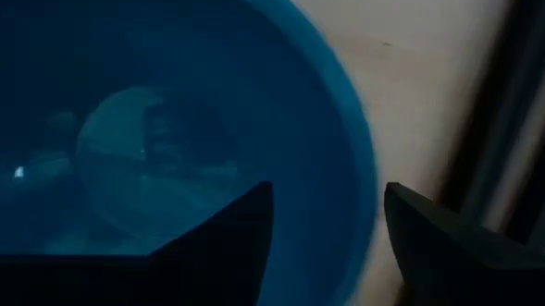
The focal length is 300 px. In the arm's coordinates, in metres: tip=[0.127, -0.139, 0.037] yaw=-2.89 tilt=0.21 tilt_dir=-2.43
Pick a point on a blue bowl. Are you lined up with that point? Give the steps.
Blue bowl: at (184, 111)
Spot straight below the gripper: (298, 149)
Offset right in the image ~ -0.056 m
Offset up in the image ~ 0.023 m
Image right, in the arm's axes = (cos(yaw), sin(yaw)) = (cos(-2.89), sin(-2.89)) = (-0.969, -0.249)
Image up, in the arm's axes = (-sin(yaw), cos(yaw)) = (0.249, -0.969)
Move = offset right * image right + offset up * image up = -0.056 * (-0.969, -0.249) + 0.023 * (0.249, -0.969) = (0.060, -0.008) m
Goal = tip + move = (0.127, -0.139) + (0.060, -0.008) = (0.187, -0.147) m
Distance to move = sqrt(0.060**2 + (-0.008)**2) = 0.061 m
Lined up (within 0.02 m)? 0.061 >= 0.02, so no
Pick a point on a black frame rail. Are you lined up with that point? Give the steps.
Black frame rail: at (518, 111)
Spot straight below the gripper: (298, 149)
Offset right in the image ~ 0.133 m
Offset up in the image ~ 0.016 m
Image right, in the arm's axes = (cos(yaw), sin(yaw)) = (cos(-2.89), sin(-2.89)) = (-0.969, -0.249)
Image up, in the arm's axes = (-sin(yaw), cos(yaw)) = (0.249, -0.969)
Move = offset right * image right + offset up * image up = 0.133 * (-0.969, -0.249) + 0.016 * (0.249, -0.969) = (-0.125, -0.049) m
Goal = tip + move = (0.127, -0.139) + (-0.125, -0.049) = (0.002, -0.188) m
Distance to move = sqrt((-0.125)**2 + (-0.049)**2) = 0.134 m
Lined up (within 0.02 m)? 0.134 >= 0.02, so no
